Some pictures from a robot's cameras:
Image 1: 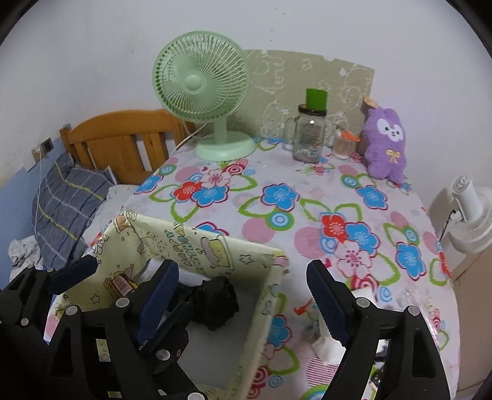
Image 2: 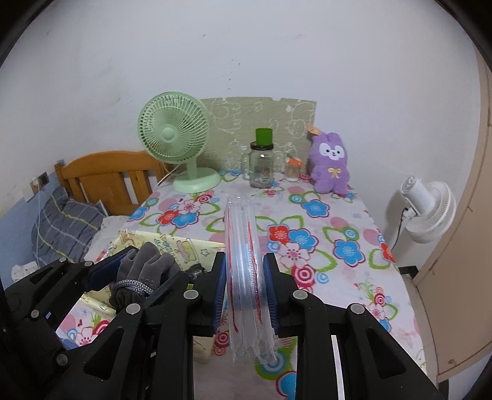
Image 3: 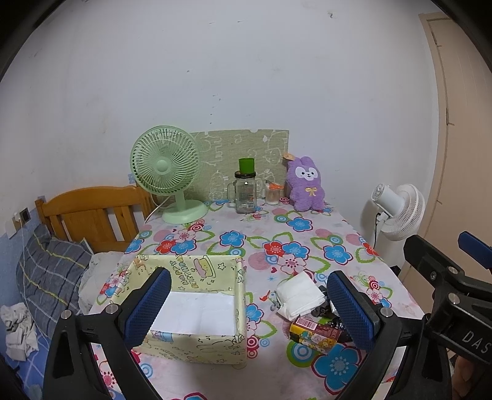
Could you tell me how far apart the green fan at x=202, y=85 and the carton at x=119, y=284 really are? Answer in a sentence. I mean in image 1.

The distance separating the green fan at x=202, y=85 and the carton at x=119, y=284 is roughly 0.361 m.

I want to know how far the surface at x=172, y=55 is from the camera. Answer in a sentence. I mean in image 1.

The surface at x=172, y=55 sits 0.297 m from the camera.

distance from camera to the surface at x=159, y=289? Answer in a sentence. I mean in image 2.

Looking through the camera, the surface at x=159, y=289 is about 0.101 m away.

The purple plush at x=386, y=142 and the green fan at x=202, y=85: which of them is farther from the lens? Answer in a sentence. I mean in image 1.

Of the purple plush at x=386, y=142 and the green fan at x=202, y=85, the one sitting further away is the purple plush.

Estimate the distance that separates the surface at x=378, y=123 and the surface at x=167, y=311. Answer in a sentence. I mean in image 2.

The surface at x=167, y=311 lies at a distance from the surface at x=378, y=123 of about 0.807 m.

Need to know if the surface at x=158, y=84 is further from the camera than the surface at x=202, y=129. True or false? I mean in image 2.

True

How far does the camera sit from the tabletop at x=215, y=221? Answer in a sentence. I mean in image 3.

The tabletop at x=215, y=221 sits 0.616 m from the camera.

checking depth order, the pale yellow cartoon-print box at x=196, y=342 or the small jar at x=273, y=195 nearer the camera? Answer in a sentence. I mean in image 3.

Of the pale yellow cartoon-print box at x=196, y=342 and the small jar at x=273, y=195, the one in front from the camera's view is the pale yellow cartoon-print box.

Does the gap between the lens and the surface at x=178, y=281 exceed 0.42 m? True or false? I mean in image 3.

False

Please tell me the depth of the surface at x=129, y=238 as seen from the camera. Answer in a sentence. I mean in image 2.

The range from the camera to the surface at x=129, y=238 is 0.296 m.

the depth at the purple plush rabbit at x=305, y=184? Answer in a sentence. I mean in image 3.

Relative to the camera, the purple plush rabbit at x=305, y=184 sits at a depth of 0.657 m.

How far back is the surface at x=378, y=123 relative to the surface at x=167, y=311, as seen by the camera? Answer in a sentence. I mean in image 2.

The difference in camera distance, the surface at x=378, y=123 minus the surface at x=167, y=311, is 0.466 m.

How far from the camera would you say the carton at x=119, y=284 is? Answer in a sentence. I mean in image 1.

The z-distance from the camera to the carton at x=119, y=284 is 0.173 m.

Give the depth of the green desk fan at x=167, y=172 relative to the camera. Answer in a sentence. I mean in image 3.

The green desk fan at x=167, y=172 has a depth from the camera of 0.488 m.

